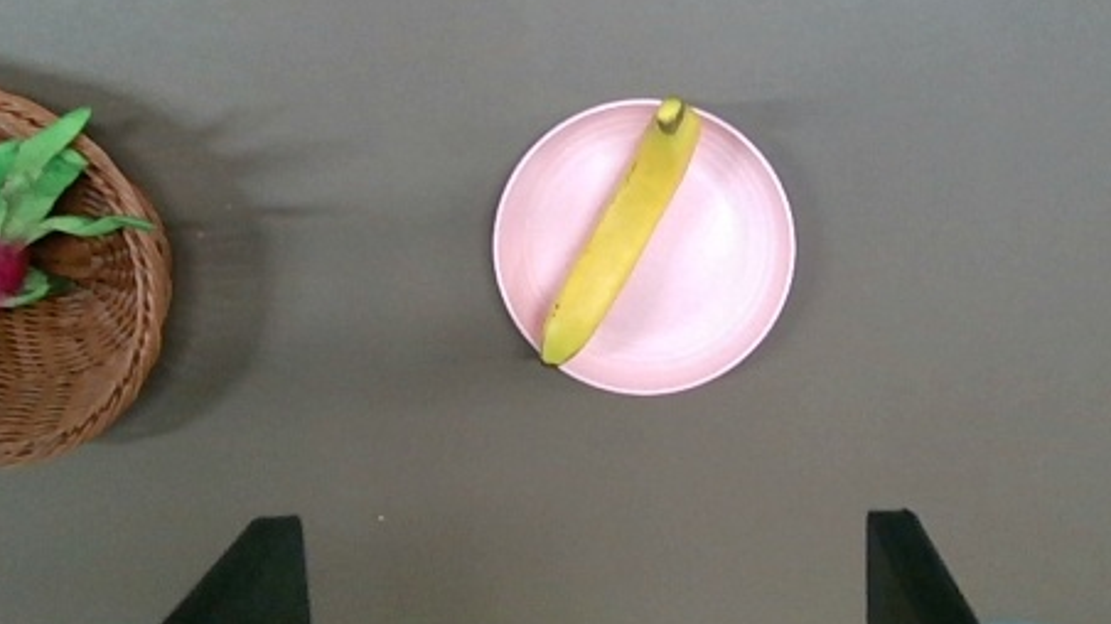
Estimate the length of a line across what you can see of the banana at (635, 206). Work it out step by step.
Actual size ≈ 18.7 cm
Opposite edges: (548, 364), (690, 109)
Apparent size = √((690 - 548)² + (364 - 109)²) = 292 px
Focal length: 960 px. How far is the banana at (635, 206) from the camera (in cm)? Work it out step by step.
Distance = focal length × actual size / apparent size = 960 × 18.7 / 292 = 61.5 cm
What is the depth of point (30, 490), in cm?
68.3
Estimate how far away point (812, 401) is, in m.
0.662
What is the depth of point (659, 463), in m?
0.672
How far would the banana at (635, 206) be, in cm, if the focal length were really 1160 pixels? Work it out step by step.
Distance = focal length × actual size / apparent size = 1160 × 18.7 / 292 = 74.3 cm
